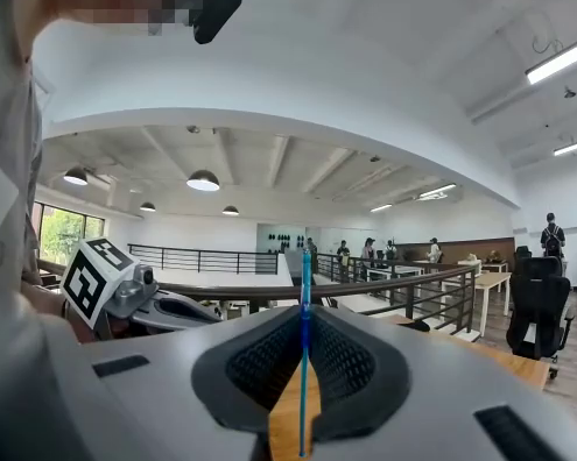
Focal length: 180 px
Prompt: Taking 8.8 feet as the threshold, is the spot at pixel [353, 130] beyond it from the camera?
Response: No.

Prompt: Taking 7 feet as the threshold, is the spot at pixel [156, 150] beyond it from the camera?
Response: Yes.

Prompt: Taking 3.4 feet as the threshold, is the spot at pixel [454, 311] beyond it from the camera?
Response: Yes.

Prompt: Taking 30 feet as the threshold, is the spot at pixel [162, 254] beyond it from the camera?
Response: No.

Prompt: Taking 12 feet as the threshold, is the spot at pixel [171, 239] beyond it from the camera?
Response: Yes.

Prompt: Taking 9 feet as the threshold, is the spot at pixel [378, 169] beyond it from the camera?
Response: Yes.

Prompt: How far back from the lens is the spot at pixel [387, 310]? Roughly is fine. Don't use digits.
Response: Four feet.

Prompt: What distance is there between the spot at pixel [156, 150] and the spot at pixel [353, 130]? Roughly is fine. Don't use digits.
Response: Sixteen feet.

